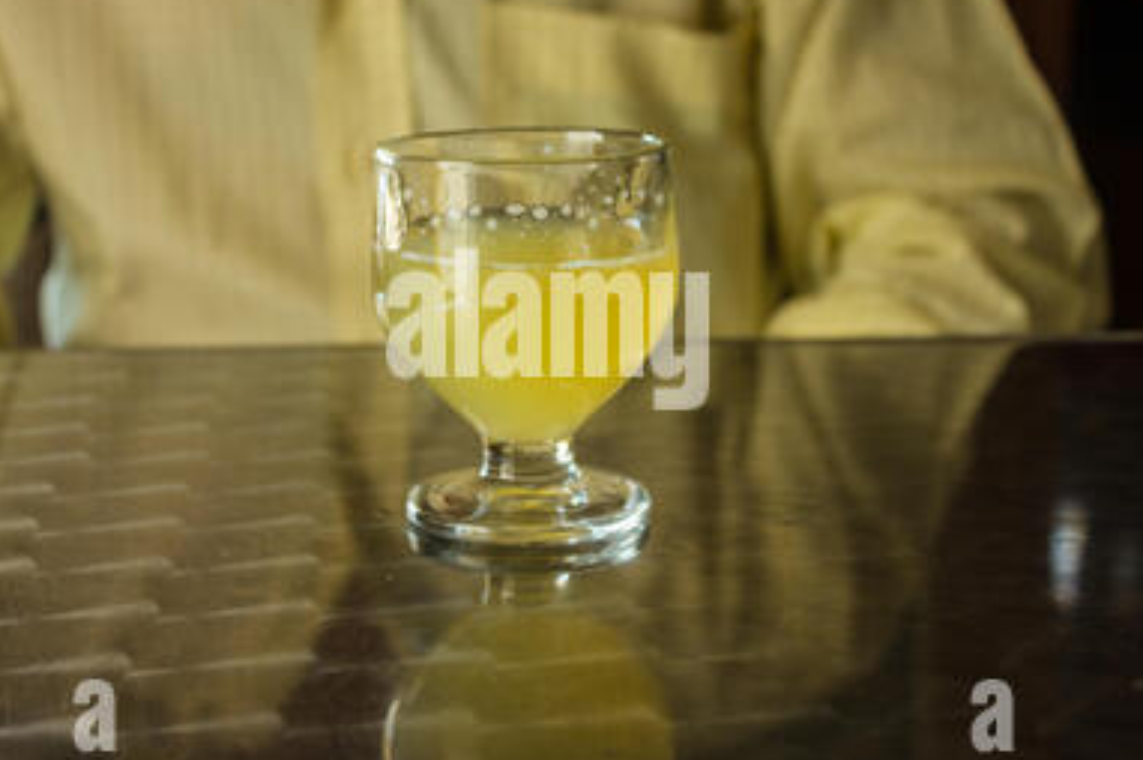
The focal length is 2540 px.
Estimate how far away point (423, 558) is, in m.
0.571
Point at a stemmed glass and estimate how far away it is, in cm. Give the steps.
Position in the image: (525, 321)
Opposite edges: (522, 130), (522, 564)
Size in pixels = 564 - 130 = 434 px
Actual size ≈ 10.0 cm
Depth = focal length * actual size / size in pixels = 2540 * 10.0 / 434 = 58.5 cm
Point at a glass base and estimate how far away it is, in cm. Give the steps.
Position in the image: (528, 519)
Opposite edges: (408, 519), (647, 522)
Size in pixels = sqrt((647 - 408)^2 + (522 - 519)^2) = 239 px
Actual size ≈ 5.5 cm
Depth = focal length * actual size / size in pixels = 2540 * 5.5 / 239 = 58.5 cm
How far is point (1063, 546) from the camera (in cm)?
57.3
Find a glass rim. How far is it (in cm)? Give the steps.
Position in the image: (468, 160)
Opposite edges: (375, 151), (668, 145)
Size in pixels = sqrt((668 - 375)^2 + (151 - 145)^2) = 293 px
Actual size ≈ 7.1 cm
Depth = focal length * actual size / size in pixels = 2540 * 7.1 / 293 = 61.5 cm
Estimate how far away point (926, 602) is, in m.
0.540
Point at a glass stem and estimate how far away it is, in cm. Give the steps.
Position in the image: (531, 465)
Opposite edges: (483, 462), (578, 468)
Size in pixels = sqrt((578 - 483)^2 + (468 - 462)^2) = 95 px
Actual size ≈ 2.3 cm
Depth = focal length * actual size / size in pixels = 2540 * 2.3 / 95 = 61.5 cm
